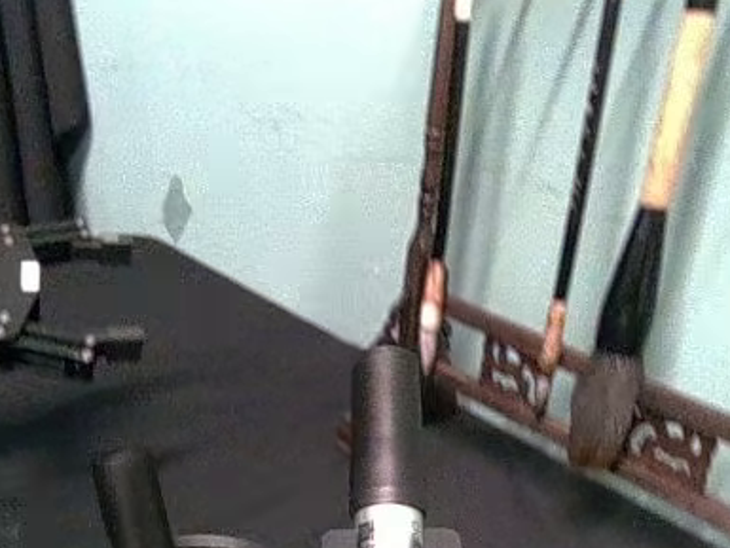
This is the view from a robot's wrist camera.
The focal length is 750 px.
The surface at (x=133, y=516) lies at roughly 9.1 inches from the camera.
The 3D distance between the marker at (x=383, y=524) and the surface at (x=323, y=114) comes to 19.9 inches.
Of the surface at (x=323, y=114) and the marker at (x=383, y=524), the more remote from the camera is the surface at (x=323, y=114).
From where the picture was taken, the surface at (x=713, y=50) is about 14.7 inches away.
